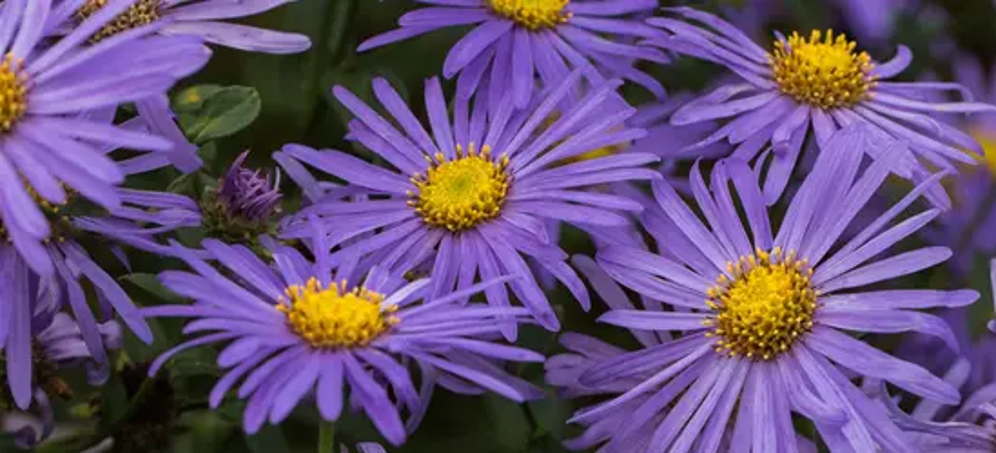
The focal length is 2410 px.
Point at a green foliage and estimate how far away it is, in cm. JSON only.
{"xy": [216, 111], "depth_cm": 28.1}
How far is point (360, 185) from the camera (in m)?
0.28
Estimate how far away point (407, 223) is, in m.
0.28
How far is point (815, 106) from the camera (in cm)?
30.4
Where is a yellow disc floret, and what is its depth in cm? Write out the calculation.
Position in the image: (336, 314)
Endpoints: (278, 307), (396, 323)
Size in the image = √((396 − 278)² + (323 − 307)²) = 119 px
Physical size ≈ 1.2 cm
Distance from the camera = focal length × physical size / size in the image = 2410 × 1.2 / 119 = 24.3 cm
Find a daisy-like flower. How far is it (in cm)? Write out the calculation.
Position in the image: (338, 336)
Endpoints: (146, 310), (541, 361)
Size in the image = √((541 − 146)² + (361 − 310)²) = 398 px
Physical size ≈ 4.1 cm
Distance from the camera = focal length × physical size / size in the image = 2410 × 4.1 / 398 = 24.8 cm
